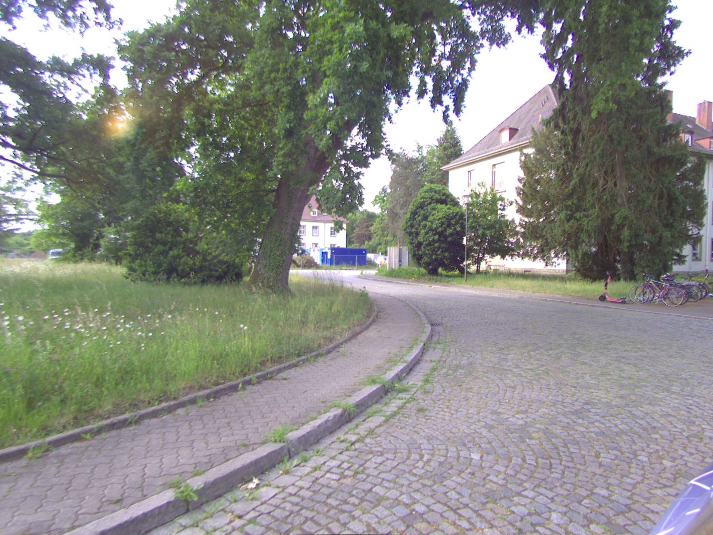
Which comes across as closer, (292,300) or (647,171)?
(292,300)

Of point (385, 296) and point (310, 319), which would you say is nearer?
point (310, 319)

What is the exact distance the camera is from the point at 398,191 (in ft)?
256

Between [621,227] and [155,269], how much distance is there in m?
21.9

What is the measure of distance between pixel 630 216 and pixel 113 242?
3570 centimetres

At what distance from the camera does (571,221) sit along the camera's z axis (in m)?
23.1

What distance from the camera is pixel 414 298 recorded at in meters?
17.7

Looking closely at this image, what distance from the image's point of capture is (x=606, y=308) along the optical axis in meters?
14.6

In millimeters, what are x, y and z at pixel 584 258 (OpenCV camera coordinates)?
(12657, -480, 24763)

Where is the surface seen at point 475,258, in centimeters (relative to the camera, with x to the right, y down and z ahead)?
(922, -64, 3450)

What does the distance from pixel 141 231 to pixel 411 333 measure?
15.2m

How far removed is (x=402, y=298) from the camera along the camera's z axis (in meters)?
16.5

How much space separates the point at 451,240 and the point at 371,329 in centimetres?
2269

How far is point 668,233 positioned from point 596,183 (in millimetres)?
5368

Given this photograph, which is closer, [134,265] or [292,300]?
[292,300]

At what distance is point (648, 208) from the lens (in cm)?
2494

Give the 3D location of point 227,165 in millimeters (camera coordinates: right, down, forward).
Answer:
(-3876, -2961, 13204)

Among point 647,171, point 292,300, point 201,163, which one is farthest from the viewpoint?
point 647,171

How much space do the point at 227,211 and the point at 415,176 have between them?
216ft

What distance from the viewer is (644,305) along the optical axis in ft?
53.1

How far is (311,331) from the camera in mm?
7730

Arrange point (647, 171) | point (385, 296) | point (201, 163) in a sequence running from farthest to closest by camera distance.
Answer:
1. point (647, 171)
2. point (385, 296)
3. point (201, 163)

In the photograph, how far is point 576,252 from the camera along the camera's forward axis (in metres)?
23.5
